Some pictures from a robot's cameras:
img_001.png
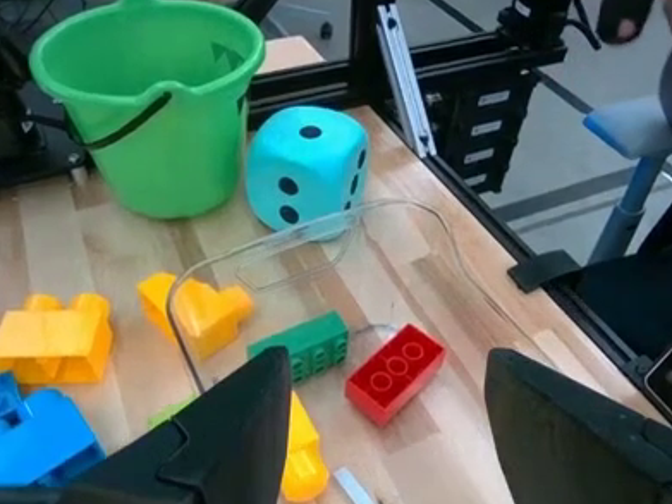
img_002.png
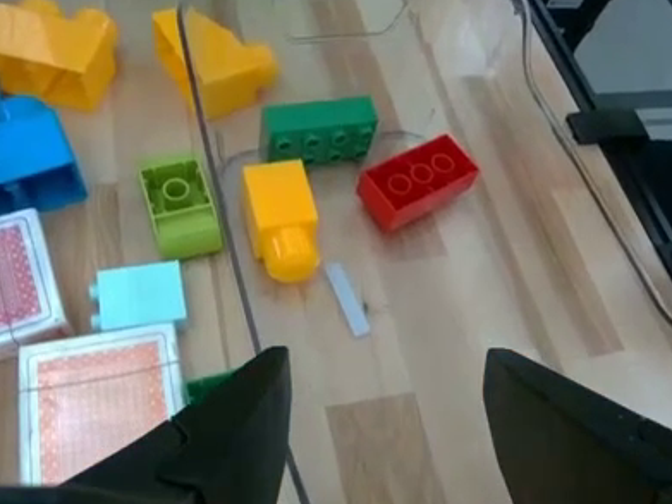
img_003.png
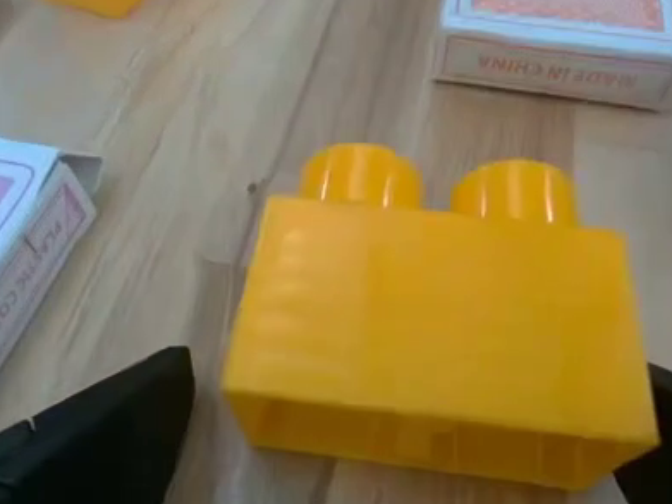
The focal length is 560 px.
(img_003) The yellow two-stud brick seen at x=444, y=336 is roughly 2.4 inches across.
